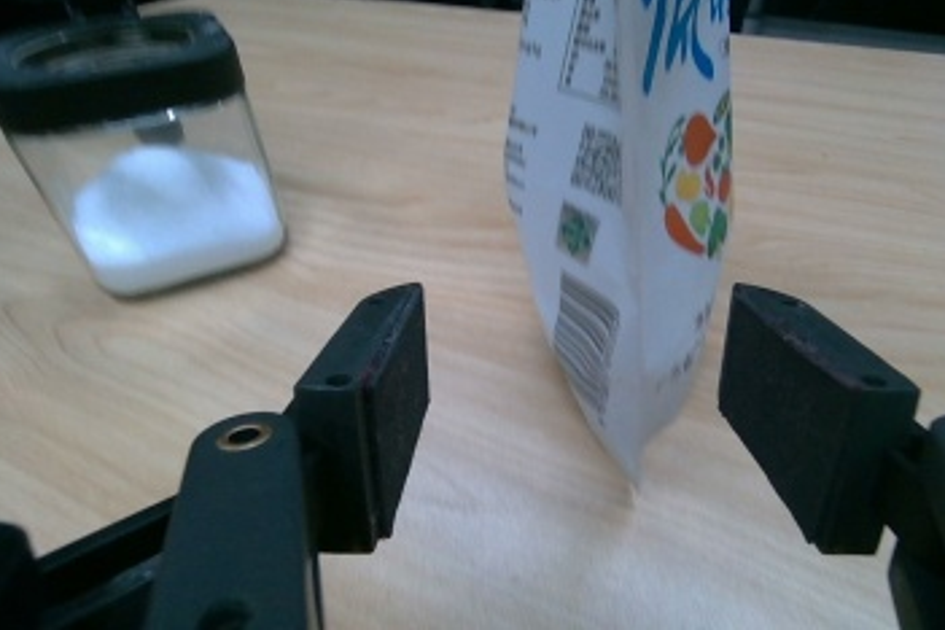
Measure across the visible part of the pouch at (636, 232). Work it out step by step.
Physical size ≈ 5.3 cm
Edge pixels: (520, 232), (728, 232)
Size in pixels = 728 − 520 = 208 px
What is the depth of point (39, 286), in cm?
22.8
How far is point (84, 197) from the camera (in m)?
0.19
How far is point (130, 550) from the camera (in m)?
0.07
